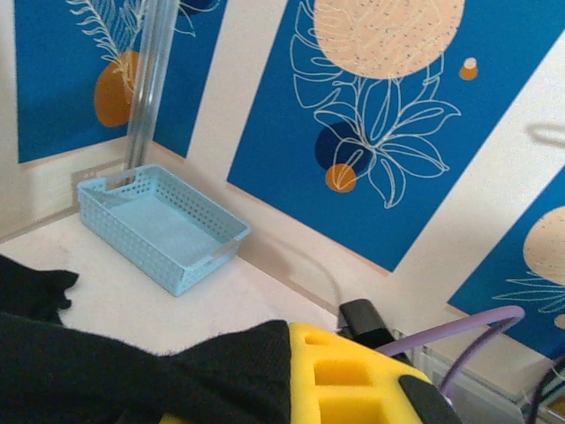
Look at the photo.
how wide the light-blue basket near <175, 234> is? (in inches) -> 11.7 in or so.
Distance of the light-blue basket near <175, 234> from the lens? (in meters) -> 0.765 m or so.
